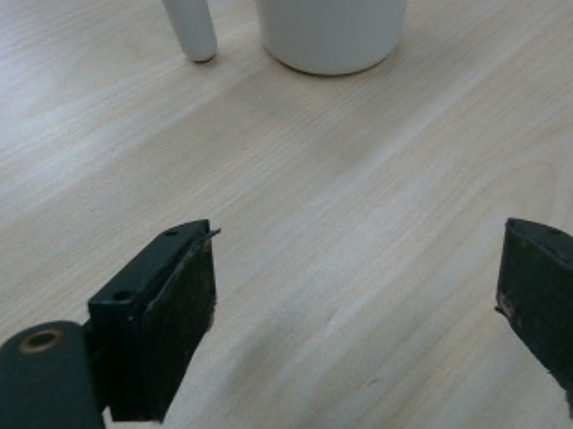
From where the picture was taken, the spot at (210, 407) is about 114 mm away.
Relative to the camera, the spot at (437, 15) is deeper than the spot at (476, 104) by 39 mm.
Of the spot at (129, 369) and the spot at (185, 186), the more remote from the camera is the spot at (185, 186).
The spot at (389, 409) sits 109 mm from the camera.
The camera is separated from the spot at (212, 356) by 122 mm.
